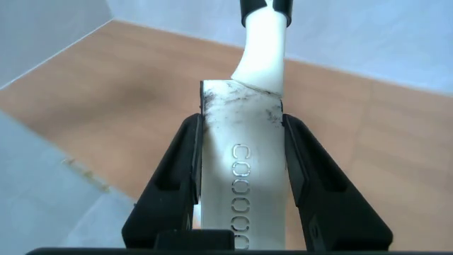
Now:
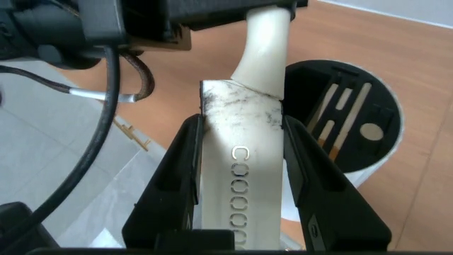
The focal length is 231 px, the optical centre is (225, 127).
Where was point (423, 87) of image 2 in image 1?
[342, 121]
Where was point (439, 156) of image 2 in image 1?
[354, 181]
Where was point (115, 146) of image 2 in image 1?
[78, 188]
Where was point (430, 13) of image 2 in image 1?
[343, 61]
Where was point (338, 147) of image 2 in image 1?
hidden
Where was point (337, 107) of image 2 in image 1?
hidden
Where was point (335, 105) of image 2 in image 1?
hidden
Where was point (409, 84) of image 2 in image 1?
[331, 119]
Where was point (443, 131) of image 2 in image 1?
[356, 159]
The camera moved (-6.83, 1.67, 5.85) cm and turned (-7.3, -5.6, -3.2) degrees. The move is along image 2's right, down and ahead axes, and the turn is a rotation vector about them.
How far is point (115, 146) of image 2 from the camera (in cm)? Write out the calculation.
Match in image 1: (78, 188)
Lens distortion: small
With the camera's turn undone = (78, 188) rotated by (7.3, 5.6, 3.2) degrees = (109, 148)
Parallax in x = 109 - 115 = -6 px, too small to triangulate
Depth ~ 124.6 cm
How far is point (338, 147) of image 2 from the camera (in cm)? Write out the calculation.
Match in image 1: hidden, so can't triangulate
Depth ~ 22.9 cm
